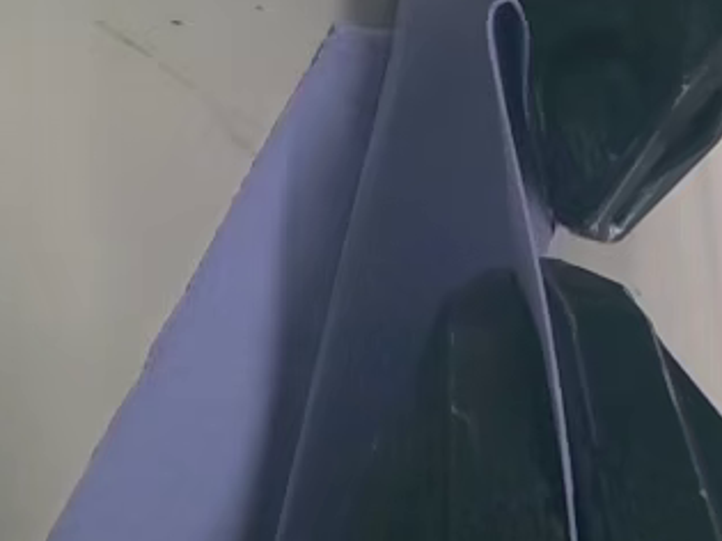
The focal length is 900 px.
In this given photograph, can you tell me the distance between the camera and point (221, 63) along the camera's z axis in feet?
0.335

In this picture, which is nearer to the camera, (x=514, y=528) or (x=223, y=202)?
(x=514, y=528)

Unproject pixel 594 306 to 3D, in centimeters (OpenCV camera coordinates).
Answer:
(2.0, 0.3, 7.7)

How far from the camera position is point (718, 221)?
19.7 centimetres

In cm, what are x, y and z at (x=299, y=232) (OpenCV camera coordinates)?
(-0.7, -0.4, 10.1)

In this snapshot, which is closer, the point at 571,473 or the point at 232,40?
the point at 571,473

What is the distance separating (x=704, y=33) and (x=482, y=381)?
3.8 centimetres

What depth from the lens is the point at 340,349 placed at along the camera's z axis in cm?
9.4

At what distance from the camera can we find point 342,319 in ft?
0.316

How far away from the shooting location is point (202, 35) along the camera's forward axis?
10.1cm

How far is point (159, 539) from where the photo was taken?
8.2 cm

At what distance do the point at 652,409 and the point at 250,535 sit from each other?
4.0 centimetres

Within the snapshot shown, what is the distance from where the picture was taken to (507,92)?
99mm

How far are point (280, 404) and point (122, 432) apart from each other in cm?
1.6

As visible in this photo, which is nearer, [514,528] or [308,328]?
[514,528]

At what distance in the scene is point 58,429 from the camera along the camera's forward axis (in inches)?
3.16

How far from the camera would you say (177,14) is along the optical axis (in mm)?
100

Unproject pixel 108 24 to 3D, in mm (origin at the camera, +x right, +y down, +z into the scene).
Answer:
(-26, -25, 94)
